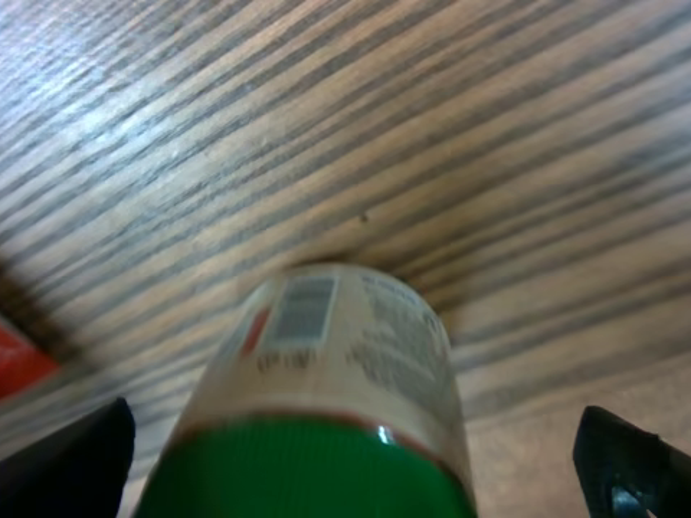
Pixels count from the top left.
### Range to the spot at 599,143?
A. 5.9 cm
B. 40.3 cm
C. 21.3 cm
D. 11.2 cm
D.

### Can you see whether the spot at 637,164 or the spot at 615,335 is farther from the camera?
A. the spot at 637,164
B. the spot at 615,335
B.

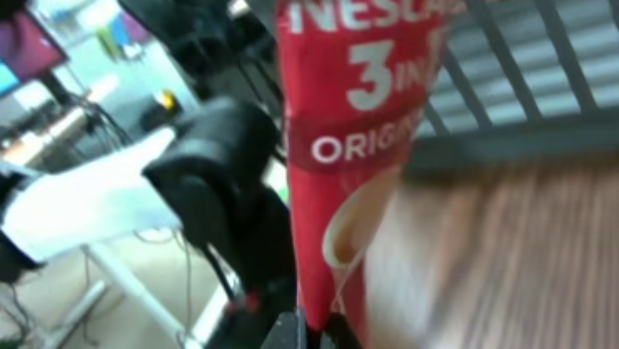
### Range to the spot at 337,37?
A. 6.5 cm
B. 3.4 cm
A.

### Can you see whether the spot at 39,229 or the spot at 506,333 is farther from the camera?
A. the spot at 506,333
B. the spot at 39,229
B.

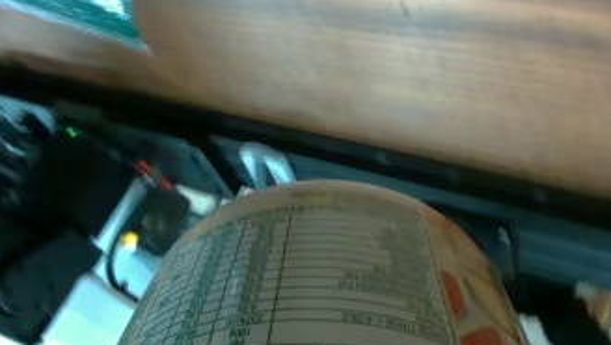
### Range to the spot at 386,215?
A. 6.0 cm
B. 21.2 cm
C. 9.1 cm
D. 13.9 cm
C.

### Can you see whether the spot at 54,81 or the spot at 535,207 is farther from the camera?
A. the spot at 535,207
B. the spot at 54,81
B.

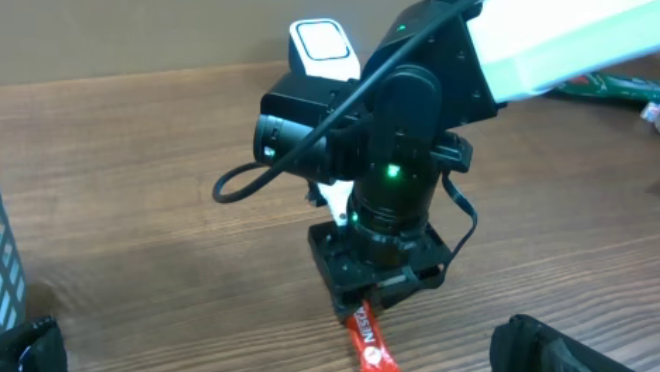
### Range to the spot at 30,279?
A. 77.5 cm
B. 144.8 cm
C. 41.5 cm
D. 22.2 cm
C.

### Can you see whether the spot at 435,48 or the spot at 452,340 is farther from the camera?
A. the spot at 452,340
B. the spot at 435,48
A.

